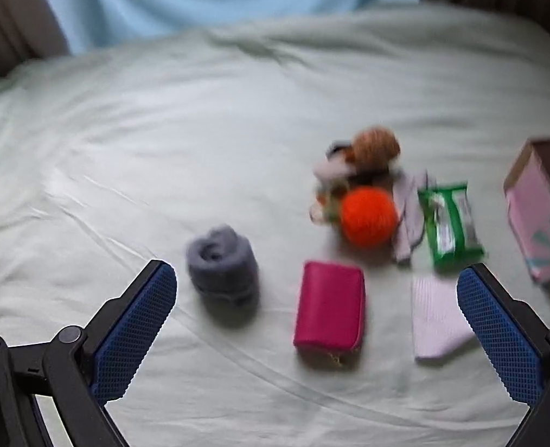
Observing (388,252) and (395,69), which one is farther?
(395,69)

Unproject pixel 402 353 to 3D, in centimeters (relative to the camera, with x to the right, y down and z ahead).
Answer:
(13.6, 15.1, 33.5)

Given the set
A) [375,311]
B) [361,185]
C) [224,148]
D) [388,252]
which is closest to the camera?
[375,311]

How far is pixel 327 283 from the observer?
35.1cm

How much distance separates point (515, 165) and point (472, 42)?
1.267 feet

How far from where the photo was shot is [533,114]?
0.47 metres

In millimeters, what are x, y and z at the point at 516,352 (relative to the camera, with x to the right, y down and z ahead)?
(62, 38, 68)

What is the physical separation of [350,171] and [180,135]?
29.2 centimetres

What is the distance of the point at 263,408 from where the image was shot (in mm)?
325

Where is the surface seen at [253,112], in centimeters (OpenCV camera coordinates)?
(-3.9, -18.7, 54.7)

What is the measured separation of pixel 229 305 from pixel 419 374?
23.1 centimetres

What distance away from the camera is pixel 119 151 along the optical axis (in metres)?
0.54

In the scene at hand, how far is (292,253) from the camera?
1.361 feet

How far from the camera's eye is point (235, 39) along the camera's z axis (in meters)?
0.64

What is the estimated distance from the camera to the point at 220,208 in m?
0.46

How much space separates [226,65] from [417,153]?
419mm

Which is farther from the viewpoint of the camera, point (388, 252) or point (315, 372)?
point (388, 252)

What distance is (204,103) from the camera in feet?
1.88

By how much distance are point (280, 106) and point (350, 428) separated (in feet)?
1.61

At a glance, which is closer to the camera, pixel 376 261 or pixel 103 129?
pixel 376 261

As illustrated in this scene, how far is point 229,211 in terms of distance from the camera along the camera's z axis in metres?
0.46

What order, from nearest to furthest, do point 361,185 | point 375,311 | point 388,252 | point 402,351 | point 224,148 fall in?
point 402,351
point 375,311
point 388,252
point 361,185
point 224,148

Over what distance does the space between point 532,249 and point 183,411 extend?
473mm
